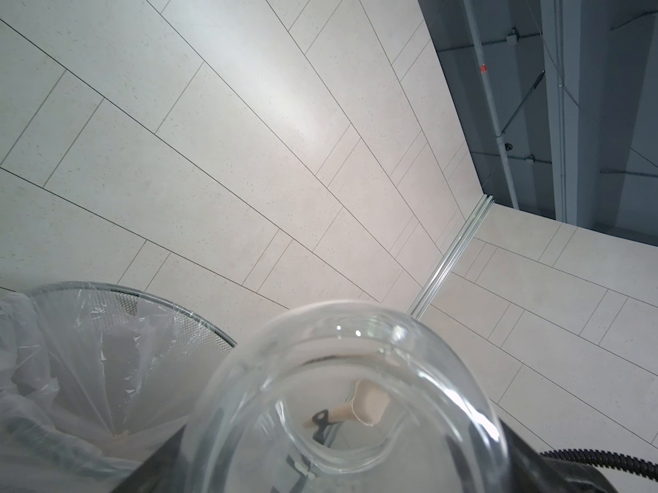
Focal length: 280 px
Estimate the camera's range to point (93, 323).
31.9 centimeters.
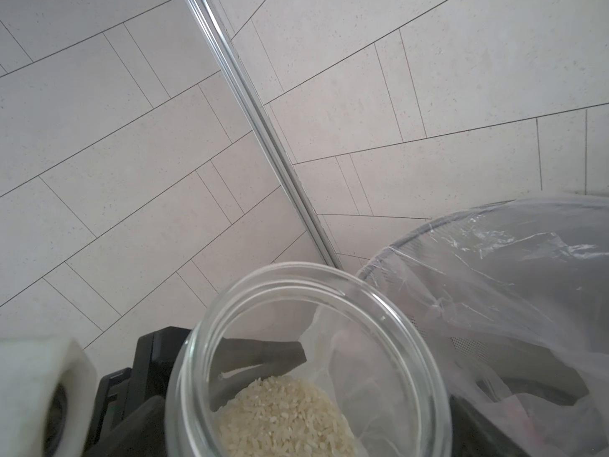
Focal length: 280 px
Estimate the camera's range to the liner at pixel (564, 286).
24.2 centimeters.
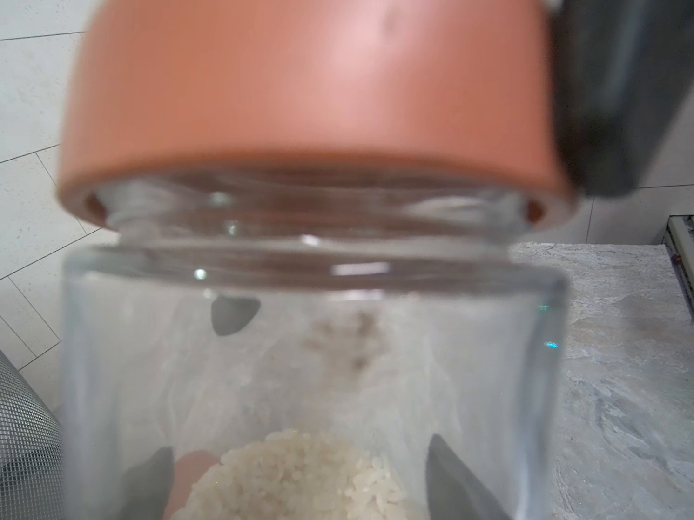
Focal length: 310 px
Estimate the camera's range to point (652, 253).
45.5 centimeters.
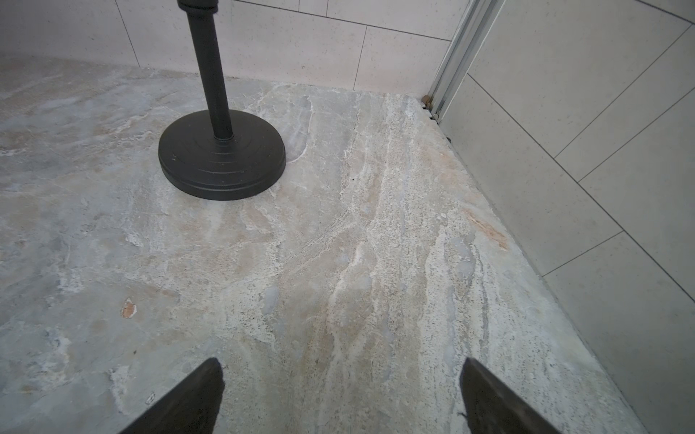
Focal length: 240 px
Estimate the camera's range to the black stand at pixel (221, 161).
21.9 centimeters.
